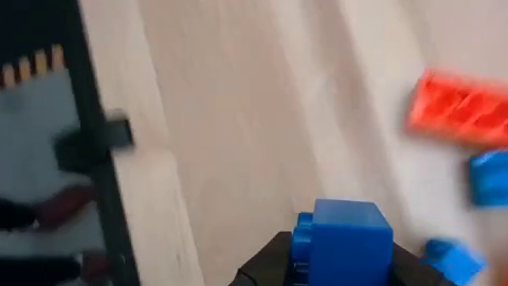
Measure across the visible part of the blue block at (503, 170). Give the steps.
Physical span ≈ 3.1 cm
Edge pixels: (502, 150), (506, 205)
Span in the image = sqrt((506 - 502)^2 + (205 - 150)^2) = 55 px
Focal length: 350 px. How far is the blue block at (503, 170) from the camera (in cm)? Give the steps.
Distance = focal length * physical span / span in the image = 350 * 3.1 / 55 = 19.7 cm
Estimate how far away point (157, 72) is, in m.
0.240
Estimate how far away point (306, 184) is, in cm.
22.5
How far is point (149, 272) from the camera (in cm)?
23.2
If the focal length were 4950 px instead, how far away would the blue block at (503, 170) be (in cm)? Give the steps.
Distance = focal length * physical span / span in the image = 4950 * 3.1 / 55 = 279.0 cm
